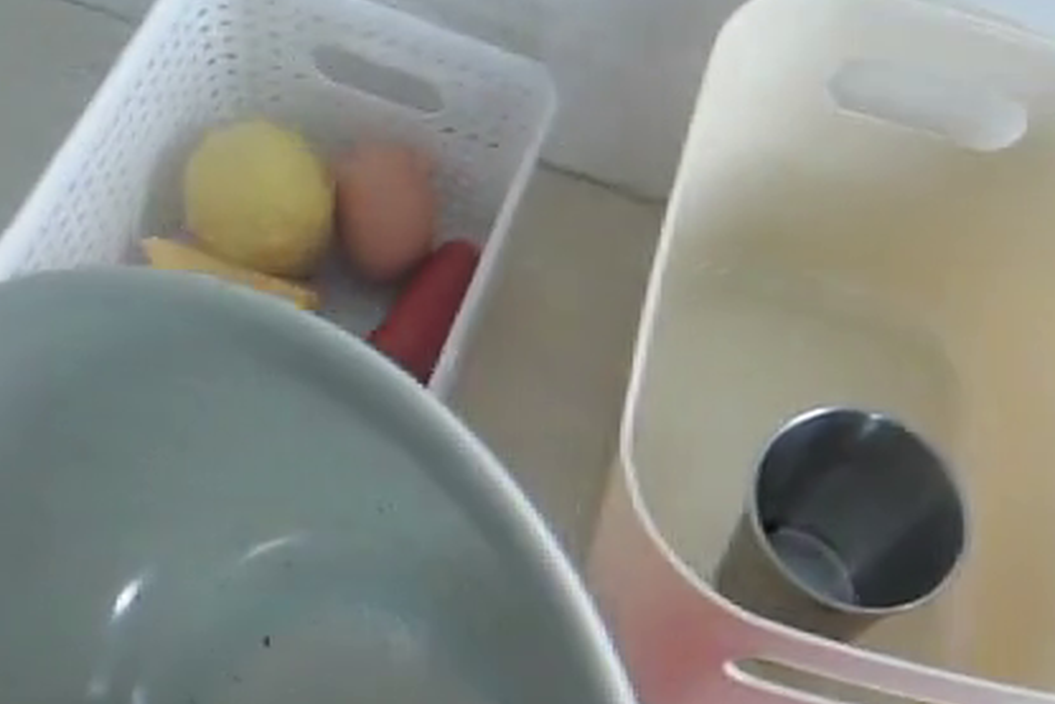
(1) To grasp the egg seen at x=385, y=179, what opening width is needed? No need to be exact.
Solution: Just about 39 mm.
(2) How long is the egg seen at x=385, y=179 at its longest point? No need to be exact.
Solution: Estimated 56 mm.
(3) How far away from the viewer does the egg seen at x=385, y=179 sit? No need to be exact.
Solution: Roughly 500 mm from the viewpoint.
